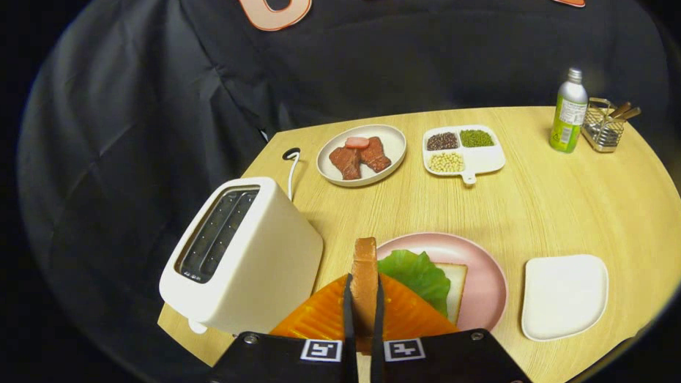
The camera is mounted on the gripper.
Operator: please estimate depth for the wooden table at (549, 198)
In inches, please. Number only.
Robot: 10.9
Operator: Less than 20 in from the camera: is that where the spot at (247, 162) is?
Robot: no
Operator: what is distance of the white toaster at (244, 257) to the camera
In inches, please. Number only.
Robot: 8.1
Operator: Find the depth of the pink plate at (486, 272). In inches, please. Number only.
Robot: 9.3
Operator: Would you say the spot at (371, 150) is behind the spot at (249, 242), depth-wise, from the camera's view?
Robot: yes
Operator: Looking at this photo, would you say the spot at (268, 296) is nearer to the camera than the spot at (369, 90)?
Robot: yes
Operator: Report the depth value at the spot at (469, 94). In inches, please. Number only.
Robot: 22.6
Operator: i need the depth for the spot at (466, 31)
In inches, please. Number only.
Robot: 16.7
